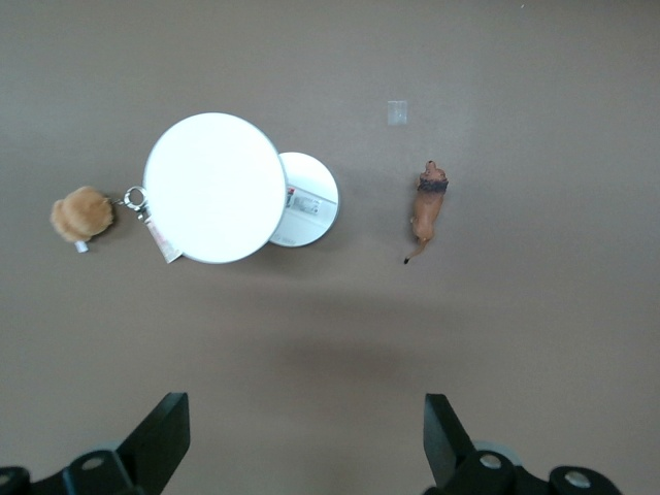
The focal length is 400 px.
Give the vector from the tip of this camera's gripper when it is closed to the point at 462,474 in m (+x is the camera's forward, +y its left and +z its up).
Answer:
(-0.064, -0.043, 0.006)

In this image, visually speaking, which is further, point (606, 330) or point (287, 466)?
point (287, 466)

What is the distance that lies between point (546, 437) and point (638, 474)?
0.127m

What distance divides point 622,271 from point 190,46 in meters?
0.631

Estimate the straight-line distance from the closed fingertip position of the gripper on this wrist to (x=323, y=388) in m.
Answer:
0.410

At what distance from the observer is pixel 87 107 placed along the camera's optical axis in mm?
542

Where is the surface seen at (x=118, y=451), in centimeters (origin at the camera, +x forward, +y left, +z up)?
(11.5, 6.2, -5.8)

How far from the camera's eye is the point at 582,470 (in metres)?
0.097

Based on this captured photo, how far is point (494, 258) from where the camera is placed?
517 millimetres

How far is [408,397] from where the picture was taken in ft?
1.788

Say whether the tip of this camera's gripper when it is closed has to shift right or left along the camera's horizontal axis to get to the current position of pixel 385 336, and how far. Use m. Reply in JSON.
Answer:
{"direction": "right", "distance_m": 0.080}

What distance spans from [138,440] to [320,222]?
0.404 m

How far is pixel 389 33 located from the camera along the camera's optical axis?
50.0 centimetres

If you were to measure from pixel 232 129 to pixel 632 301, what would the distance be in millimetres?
527

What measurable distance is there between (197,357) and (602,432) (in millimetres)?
560

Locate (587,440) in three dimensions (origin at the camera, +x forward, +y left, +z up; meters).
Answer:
(0.530, -0.340, -0.253)

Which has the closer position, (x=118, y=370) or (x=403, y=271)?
(x=403, y=271)

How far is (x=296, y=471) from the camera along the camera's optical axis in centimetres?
57.0

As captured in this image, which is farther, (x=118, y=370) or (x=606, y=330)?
(x=118, y=370)

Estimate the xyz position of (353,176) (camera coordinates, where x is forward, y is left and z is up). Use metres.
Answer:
(0.523, -0.026, 0.098)

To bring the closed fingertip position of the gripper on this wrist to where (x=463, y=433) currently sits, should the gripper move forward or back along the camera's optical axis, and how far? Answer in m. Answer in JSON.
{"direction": "back", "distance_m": 0.044}

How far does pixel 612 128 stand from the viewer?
19.26 inches

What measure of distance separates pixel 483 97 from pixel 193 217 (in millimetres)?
387

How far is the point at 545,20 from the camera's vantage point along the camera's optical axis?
1.585 ft

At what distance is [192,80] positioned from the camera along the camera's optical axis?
527 millimetres
